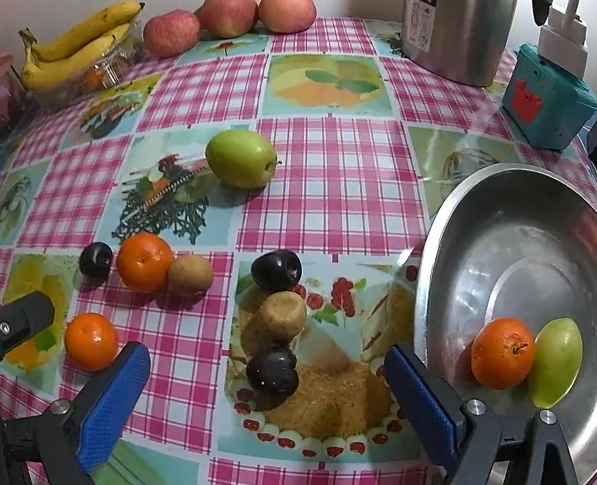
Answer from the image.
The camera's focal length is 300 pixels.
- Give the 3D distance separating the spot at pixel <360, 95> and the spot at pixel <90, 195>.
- 0.256m.
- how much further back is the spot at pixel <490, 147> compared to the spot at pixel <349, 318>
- 0.053m.
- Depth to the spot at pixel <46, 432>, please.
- 0.042m.
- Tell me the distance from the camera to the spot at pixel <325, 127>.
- 0.222m.
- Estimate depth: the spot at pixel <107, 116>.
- 0.259m.
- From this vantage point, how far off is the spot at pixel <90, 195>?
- 0.212m.
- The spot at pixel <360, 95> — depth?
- 0.238m.
